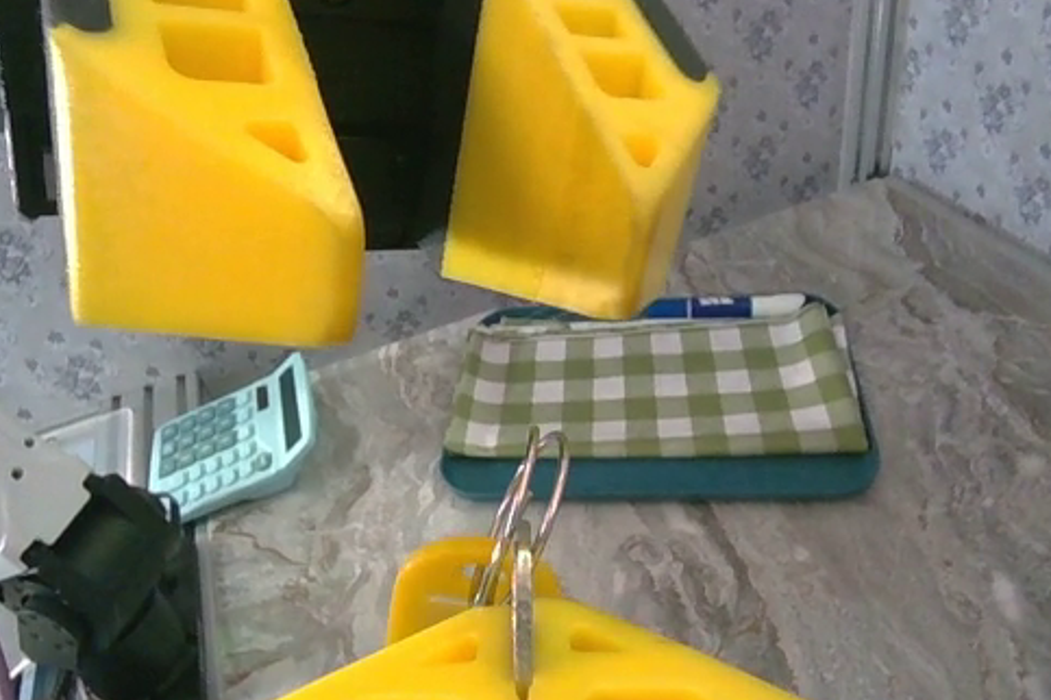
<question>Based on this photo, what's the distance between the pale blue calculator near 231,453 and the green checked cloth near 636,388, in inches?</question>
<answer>Approximately 12.6 in.</answer>
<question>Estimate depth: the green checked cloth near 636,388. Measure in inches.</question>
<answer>Approximately 26.2 in.</answer>
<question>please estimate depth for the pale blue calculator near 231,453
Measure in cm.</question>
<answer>Approximately 65.9 cm.</answer>
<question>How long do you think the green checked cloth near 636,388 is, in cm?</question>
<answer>Approximately 30.3 cm.</answer>
